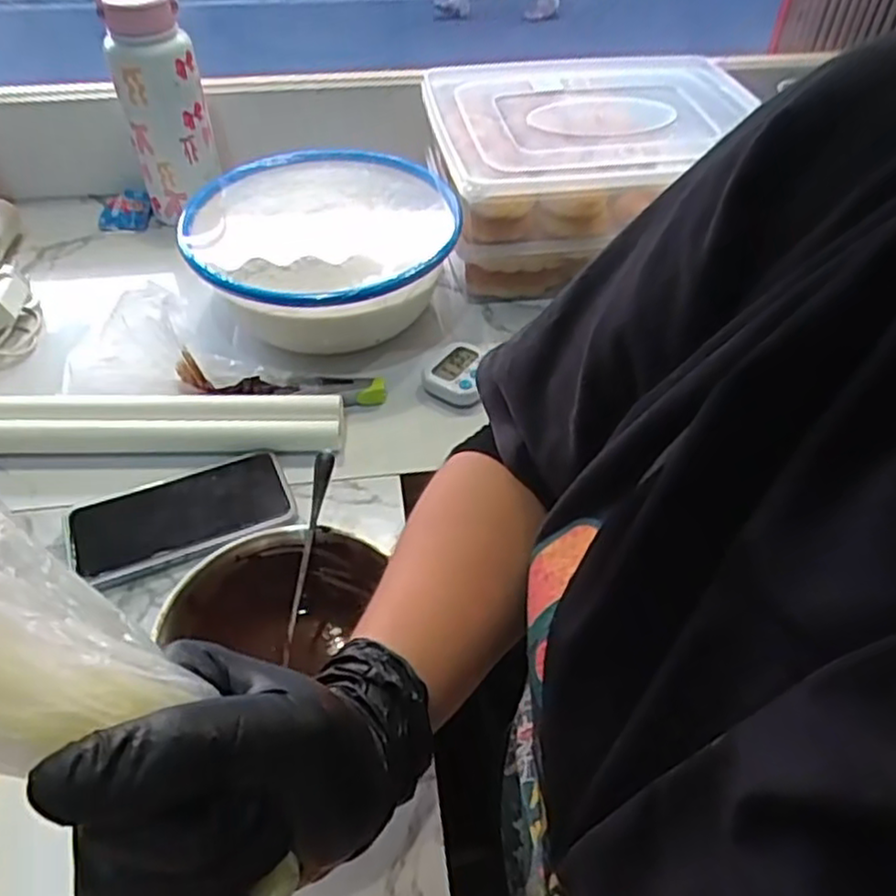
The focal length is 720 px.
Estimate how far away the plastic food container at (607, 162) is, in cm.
81.2
